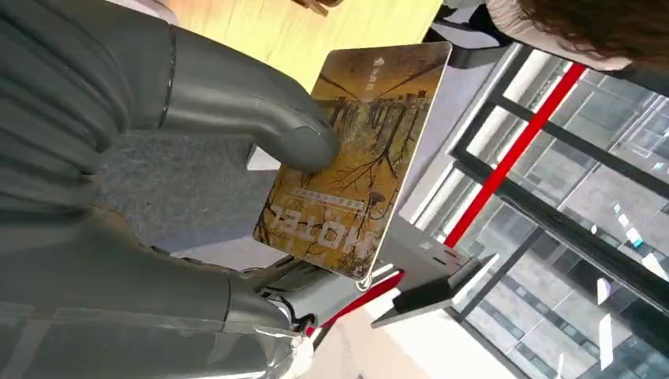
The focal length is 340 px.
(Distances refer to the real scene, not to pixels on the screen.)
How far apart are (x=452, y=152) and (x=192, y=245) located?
2625mm

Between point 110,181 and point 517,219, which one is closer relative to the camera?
point 110,181

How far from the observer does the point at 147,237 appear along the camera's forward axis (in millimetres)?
1445

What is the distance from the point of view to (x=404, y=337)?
9.294ft

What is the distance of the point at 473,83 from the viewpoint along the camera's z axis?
2.907 metres

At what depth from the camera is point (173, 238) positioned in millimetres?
1569

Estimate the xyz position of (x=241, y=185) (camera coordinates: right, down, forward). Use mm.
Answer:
(-459, -34, 1684)

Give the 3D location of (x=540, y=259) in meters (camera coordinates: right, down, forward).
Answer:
(1.807, 0.594, 2.987)

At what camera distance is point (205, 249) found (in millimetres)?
1787

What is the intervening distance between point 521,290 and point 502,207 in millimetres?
775

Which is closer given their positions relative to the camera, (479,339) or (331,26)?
(331,26)

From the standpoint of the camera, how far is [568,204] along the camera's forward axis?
2.797m

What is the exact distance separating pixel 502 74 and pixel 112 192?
10.428ft

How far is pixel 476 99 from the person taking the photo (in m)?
3.151

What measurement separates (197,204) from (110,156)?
0.474m

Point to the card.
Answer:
(358, 158)

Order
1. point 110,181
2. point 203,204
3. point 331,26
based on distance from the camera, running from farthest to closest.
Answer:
point 203,204 > point 110,181 > point 331,26

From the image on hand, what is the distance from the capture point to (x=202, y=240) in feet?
5.653
